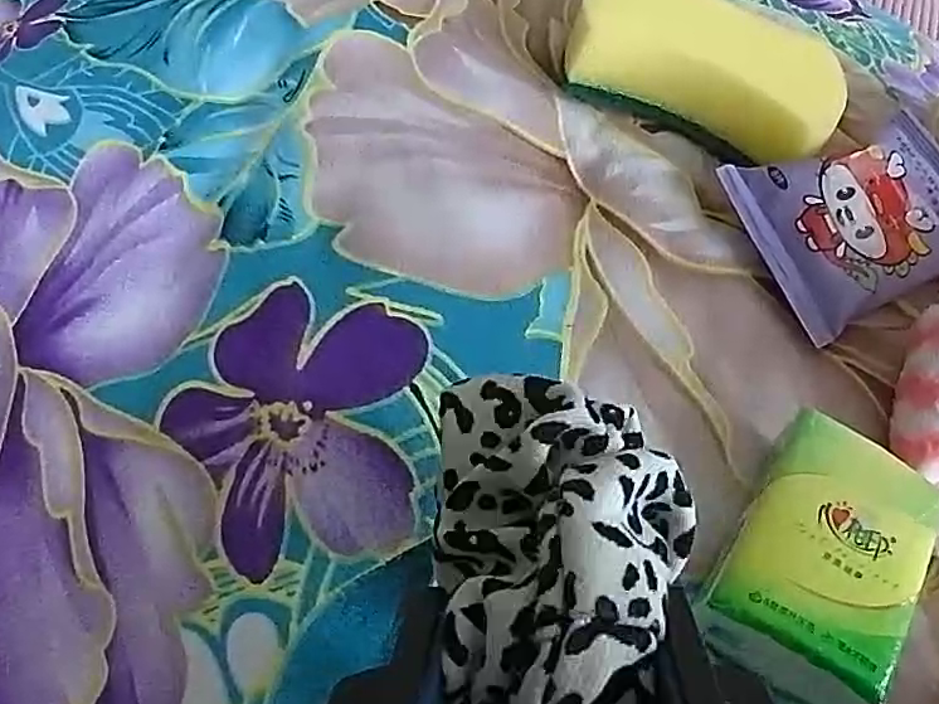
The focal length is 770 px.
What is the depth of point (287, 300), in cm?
18.6
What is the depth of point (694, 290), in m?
0.22
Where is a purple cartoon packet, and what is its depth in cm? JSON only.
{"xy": [855, 231], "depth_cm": 22.0}
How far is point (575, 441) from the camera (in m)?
0.12
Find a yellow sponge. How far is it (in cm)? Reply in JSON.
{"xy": [694, 61], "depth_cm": 22.9}
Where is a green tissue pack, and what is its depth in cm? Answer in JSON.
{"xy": [820, 578], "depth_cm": 15.8}
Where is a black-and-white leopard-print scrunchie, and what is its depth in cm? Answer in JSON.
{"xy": [560, 544], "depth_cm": 10.1}
